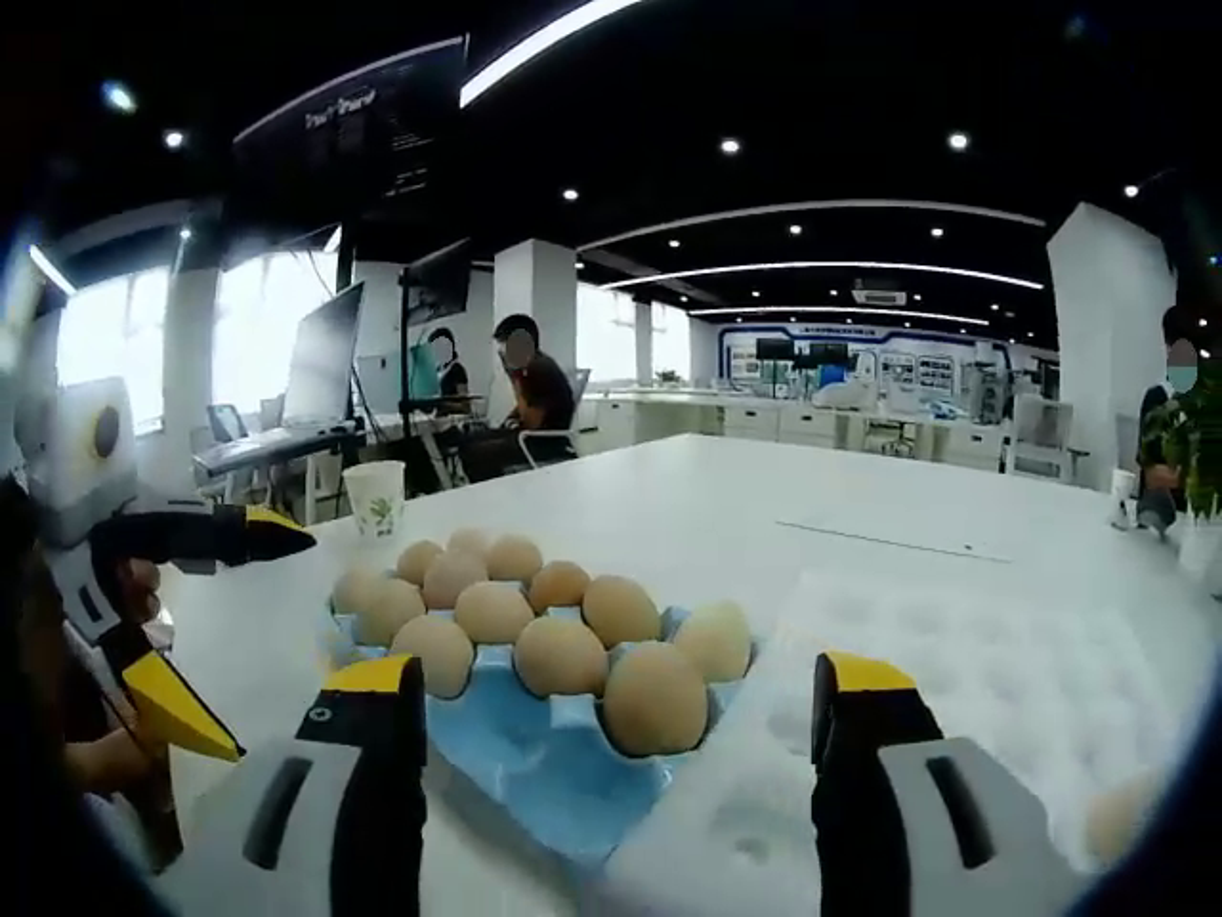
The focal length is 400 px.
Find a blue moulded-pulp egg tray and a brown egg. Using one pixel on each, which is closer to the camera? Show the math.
Blue moulded-pulp egg tray: pixel (537, 755), depth ~ 12.1 cm
Brown egg: pixel (617, 610), depth ~ 19.1 cm
Depths: 12.1 < 19.1
Closer: blue moulded-pulp egg tray
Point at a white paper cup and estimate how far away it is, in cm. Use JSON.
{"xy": [375, 486], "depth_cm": 34.5}
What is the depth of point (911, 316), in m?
4.664
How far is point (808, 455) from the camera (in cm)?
81.8
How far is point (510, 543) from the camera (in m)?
0.247
